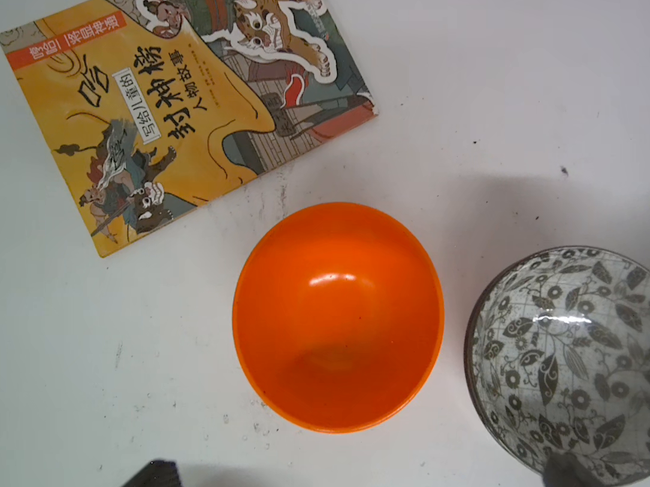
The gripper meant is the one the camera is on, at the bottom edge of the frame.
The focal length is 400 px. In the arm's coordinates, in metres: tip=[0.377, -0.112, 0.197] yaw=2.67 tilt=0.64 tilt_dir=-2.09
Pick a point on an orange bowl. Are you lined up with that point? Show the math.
Orange bowl: at (336, 312)
Going straight down, the gripper lands at: (354, 386)
Offset right in the picture: about -0.011 m
Offset up in the picture: about 0.042 m
Picture right, in the arm's axes = (cos(yaw), sin(yaw)) = (cos(2.67), sin(2.67)) = (-0.891, 0.454)
Picture up, in the arm's axes = (-sin(yaw), cos(yaw)) = (-0.454, -0.891)
Move = offset right * picture right + offset up * picture up = -0.011 * (-0.891, 0.454) + 0.042 * (-0.454, -0.891) = (-0.009, -0.042) m
Target = tip + move = (0.377, -0.112) + (-0.009, -0.042) = (0.368, -0.154) m
Distance to move = sqrt((-0.009)^2 + (-0.042)^2) = 0.043 m
Lined up (within 0.02 m)? 0.043 >= 0.02, so no
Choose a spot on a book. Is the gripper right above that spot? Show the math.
Book: at (189, 80)
Going straight down, the gripper lands at: (354, 386)
Offset right in the picture: about -0.125 m
Offset up in the picture: about 0.206 m
Picture right, in the arm's axes = (cos(yaw), sin(yaw)) = (cos(2.67), sin(2.67)) = (-0.891, 0.454)
Picture up, in the arm's axes = (-sin(yaw), cos(yaw)) = (-0.454, -0.891)
Move = offset right * picture right + offset up * picture up = -0.125 * (-0.891, 0.454) + 0.206 * (-0.454, -0.891) = (0.018, -0.240) m
Target = tip + move = (0.377, -0.112) + (0.018, -0.240) = (0.395, -0.352) m
Distance to move = sqrt(0.018^2 + (-0.240)^2) = 0.241 m
Lined up (within 0.02 m)? 0.241 >= 0.02, so no
